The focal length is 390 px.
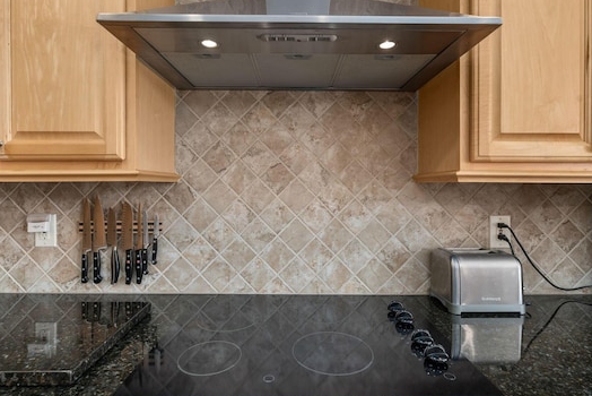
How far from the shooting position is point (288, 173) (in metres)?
1.45

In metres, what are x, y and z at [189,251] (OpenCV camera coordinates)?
(-0.40, 0.20, 1.44)

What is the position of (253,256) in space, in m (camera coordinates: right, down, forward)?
(-0.16, 0.22, 1.45)

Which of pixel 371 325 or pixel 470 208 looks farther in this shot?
pixel 470 208

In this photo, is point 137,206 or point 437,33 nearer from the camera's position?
point 437,33

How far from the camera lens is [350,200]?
1.45 metres

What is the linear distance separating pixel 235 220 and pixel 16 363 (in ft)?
2.49

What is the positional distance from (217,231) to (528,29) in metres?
1.17

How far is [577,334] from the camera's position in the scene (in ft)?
3.65

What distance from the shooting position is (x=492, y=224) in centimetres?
143

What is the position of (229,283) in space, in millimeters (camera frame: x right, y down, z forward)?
(-247, 319, 1449)

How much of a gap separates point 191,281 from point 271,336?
476 mm

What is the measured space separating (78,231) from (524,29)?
5.24 feet

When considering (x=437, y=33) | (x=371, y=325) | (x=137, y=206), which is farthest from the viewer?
(x=137, y=206)

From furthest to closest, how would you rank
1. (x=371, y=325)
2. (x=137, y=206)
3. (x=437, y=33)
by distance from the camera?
1. (x=137, y=206)
2. (x=371, y=325)
3. (x=437, y=33)

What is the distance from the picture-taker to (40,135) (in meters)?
1.06

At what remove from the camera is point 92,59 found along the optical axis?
105 cm

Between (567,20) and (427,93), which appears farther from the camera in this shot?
(427,93)

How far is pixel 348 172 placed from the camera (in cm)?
145

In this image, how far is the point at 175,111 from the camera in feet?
4.72

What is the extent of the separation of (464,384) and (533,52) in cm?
88

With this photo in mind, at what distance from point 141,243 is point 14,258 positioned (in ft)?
1.61

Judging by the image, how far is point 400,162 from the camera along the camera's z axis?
145 centimetres
